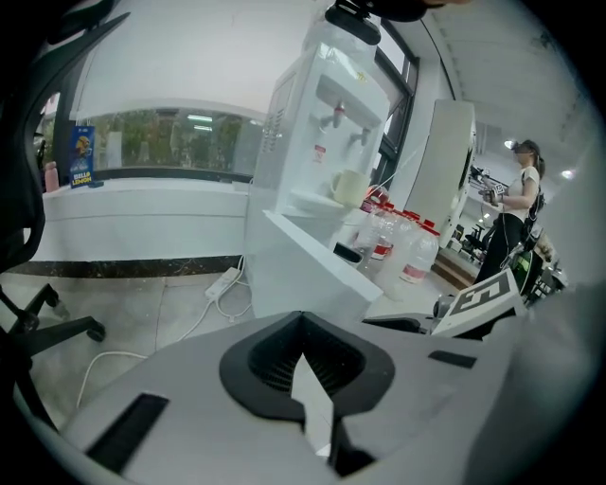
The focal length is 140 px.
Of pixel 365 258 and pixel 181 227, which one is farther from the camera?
pixel 365 258

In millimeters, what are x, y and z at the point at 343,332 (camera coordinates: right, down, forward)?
(24, 54, 76)

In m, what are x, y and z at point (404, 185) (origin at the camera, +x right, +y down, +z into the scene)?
(1.035, -0.583, 1.212)

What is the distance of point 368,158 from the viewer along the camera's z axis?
0.390m

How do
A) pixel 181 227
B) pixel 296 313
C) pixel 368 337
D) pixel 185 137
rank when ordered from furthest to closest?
pixel 185 137, pixel 181 227, pixel 296 313, pixel 368 337

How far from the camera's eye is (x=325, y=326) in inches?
3.35

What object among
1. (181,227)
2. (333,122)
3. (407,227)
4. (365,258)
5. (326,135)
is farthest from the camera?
(365,258)

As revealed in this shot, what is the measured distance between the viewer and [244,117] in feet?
2.036

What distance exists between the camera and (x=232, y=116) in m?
0.590

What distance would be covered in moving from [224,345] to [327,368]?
67 mm

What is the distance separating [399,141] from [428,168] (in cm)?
43.4

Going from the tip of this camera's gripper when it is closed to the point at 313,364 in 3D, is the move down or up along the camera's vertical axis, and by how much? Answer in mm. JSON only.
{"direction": "down", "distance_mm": 38}

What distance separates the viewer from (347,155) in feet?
1.232

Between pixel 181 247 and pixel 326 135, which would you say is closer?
pixel 326 135

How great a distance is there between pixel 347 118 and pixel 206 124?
735 millimetres

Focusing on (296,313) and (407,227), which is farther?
(407,227)

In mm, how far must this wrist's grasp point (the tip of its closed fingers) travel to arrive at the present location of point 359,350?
55

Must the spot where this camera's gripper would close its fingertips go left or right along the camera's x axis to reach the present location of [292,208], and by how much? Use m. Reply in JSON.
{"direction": "left", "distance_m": 0.033}

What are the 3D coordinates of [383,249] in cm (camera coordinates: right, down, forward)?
(53.0, 4.5, 85.7)

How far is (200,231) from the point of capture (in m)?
0.504

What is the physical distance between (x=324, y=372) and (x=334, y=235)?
0.483 metres

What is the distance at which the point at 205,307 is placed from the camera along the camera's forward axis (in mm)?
453

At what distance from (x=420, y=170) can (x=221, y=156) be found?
1657mm

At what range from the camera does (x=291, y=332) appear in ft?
0.304

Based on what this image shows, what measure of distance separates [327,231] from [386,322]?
0.358 m

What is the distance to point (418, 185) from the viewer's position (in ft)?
3.606

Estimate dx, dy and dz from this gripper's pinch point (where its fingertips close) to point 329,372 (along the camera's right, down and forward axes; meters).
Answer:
(0.010, 0.032, -0.036)
